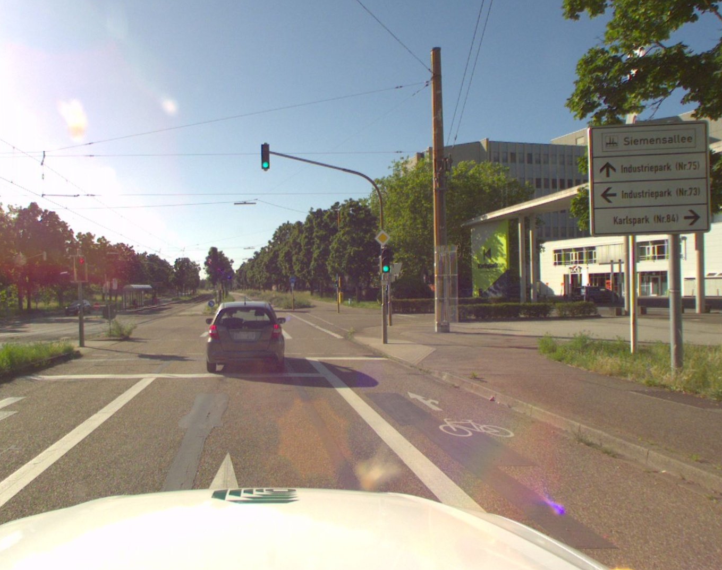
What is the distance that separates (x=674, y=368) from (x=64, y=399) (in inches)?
487

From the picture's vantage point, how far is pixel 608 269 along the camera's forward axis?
77.0 meters

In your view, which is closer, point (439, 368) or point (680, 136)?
point (680, 136)

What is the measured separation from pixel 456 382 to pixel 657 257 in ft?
230

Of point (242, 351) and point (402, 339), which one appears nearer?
point (242, 351)

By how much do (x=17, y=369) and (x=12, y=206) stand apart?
70.8m

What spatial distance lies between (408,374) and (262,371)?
9.83 feet

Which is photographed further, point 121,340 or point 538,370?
point 121,340

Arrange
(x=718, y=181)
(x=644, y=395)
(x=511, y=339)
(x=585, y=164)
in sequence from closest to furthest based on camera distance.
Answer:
1. (x=644, y=395)
2. (x=585, y=164)
3. (x=718, y=181)
4. (x=511, y=339)

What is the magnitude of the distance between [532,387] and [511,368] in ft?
7.73

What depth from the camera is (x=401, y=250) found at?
2184 inches

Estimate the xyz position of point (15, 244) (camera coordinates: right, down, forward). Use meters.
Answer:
(-43.48, -5.13, 57.36)

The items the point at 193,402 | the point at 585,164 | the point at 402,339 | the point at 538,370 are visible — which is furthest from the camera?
the point at 402,339

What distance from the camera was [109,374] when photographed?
9862mm

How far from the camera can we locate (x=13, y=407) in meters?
6.61

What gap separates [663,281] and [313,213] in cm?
4430

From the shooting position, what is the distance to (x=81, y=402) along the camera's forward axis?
707cm

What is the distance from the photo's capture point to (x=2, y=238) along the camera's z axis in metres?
48.4

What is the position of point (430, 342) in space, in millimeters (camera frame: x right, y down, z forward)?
(2044, 1853, 17604)

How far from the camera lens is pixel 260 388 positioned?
28.9 feet

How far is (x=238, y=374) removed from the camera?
10255mm

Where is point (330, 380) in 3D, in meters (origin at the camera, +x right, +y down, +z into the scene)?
(-0.65, 1.78, 9.85)

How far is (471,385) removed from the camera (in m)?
9.28
